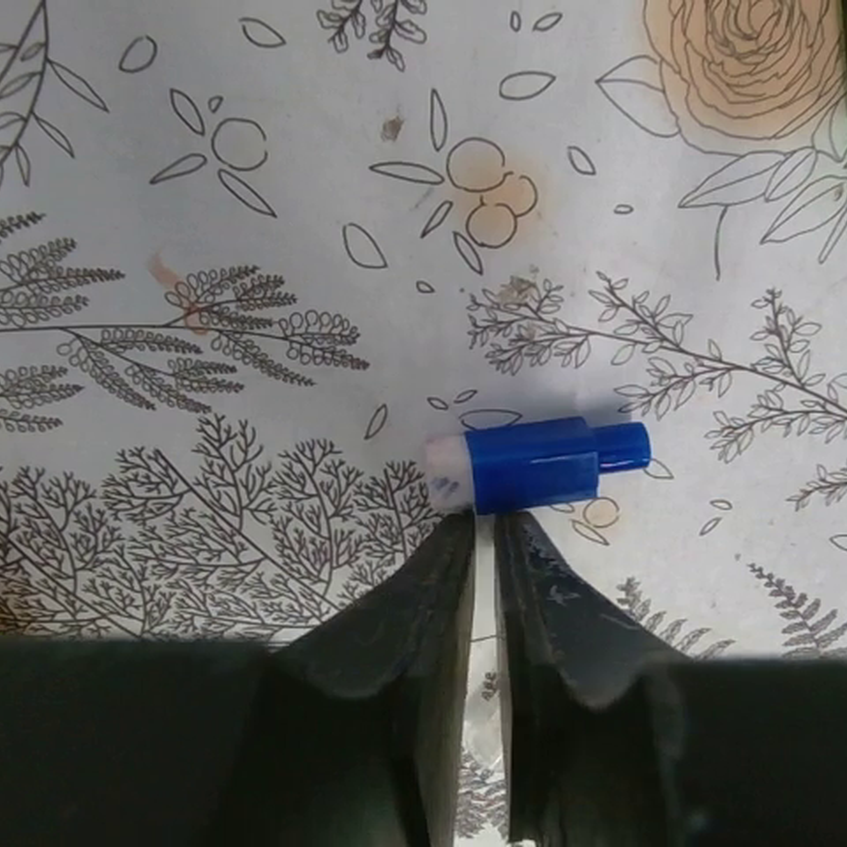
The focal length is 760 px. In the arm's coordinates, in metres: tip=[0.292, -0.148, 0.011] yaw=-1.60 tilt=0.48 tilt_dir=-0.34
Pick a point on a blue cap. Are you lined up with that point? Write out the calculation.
Blue cap: pixel (540, 463)
Going straight down, the gripper lands at: (479, 527)
Gap right in the image ≈ 0.010 m
Gap up in the image ≈ 0.016 m
Image right, in the arm's axes = (cos(yaw), sin(yaw)) = (cos(-1.60), sin(-1.60)) = (-0.029, -1.000)
Image up, in the arm's axes = (-sin(yaw), cos(yaw)) = (1.000, -0.029)
Move = gap right · image right + gap up · image up = 0.010 · (-0.029, -1.000) + 0.016 · (1.000, -0.029) = (0.016, -0.010) m
Goal = tip + move = (0.292, -0.148) + (0.016, -0.010) = (0.308, -0.158) m
Length of the move = √(0.016² + (-0.010)²) = 0.019 m
Lined up (within 0.02 m)? 0.019 < 0.02, so yes
